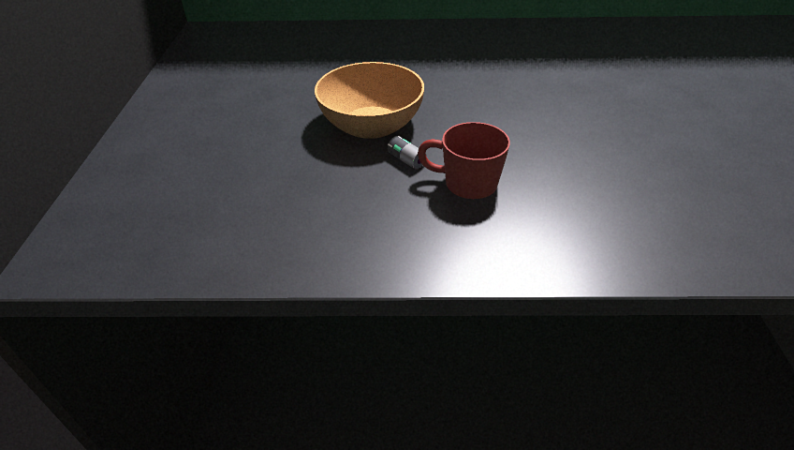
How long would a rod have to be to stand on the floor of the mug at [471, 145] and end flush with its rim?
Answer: 0.056 m
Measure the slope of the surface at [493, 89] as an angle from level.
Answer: 0 deg
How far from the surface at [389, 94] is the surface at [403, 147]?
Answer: 0.154 m
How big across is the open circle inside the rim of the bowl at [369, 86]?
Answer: 0.148 m
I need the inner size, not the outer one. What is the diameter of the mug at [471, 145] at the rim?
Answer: 0.077 m
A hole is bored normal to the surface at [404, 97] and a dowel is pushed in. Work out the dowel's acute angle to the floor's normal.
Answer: 52 deg
